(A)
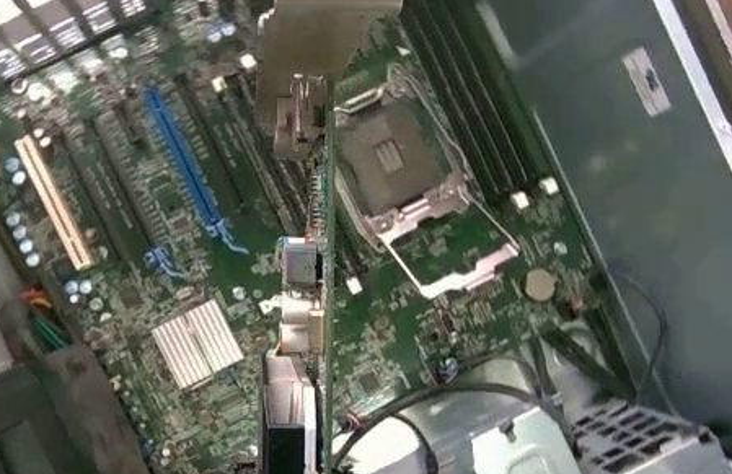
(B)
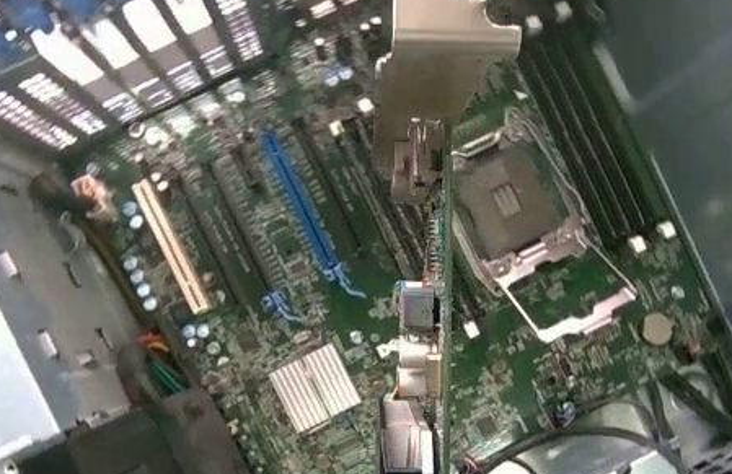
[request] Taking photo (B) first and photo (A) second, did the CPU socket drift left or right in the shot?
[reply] left
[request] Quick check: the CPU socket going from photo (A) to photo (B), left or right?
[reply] right
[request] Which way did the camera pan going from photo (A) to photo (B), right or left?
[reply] left
